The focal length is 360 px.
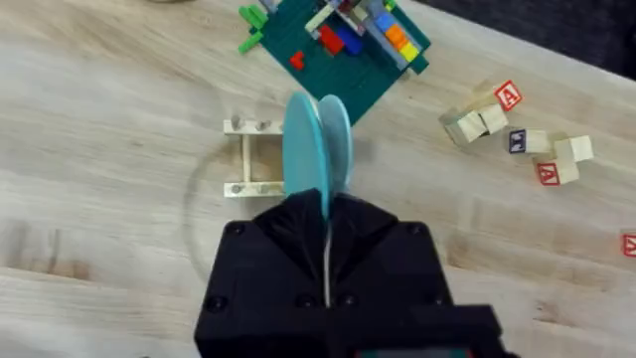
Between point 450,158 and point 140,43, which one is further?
point 450,158

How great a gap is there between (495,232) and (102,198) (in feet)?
1.51

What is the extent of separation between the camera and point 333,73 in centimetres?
42.7

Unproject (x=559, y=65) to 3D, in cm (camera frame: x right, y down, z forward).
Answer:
(32.7, -15.0, 50.0)

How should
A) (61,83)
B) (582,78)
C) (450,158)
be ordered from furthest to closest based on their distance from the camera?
(582,78) > (450,158) > (61,83)

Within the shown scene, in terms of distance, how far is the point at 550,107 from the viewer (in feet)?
1.62

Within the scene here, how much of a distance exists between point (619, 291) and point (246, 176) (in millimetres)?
530

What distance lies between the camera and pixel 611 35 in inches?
62.74

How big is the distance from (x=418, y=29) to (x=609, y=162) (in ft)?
1.09

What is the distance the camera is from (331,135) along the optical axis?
0.34 metres

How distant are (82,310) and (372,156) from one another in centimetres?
34.7

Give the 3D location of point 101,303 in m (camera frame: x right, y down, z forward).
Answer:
(-0.224, 0.132, 0.368)

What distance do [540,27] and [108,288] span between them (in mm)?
1763

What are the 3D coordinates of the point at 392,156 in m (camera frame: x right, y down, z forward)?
(0.085, -0.021, 0.441)

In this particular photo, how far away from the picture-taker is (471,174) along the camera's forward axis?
1.519 ft

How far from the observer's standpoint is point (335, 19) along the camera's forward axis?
0.41m

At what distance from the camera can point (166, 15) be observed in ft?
1.29

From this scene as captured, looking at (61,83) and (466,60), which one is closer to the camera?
(61,83)

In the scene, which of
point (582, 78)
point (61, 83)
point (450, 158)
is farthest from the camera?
point (582, 78)

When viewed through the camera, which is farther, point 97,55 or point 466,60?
point 466,60

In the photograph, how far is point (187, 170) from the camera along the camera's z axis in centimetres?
39.1

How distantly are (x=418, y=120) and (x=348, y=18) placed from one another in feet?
0.49

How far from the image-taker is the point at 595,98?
1.672 ft
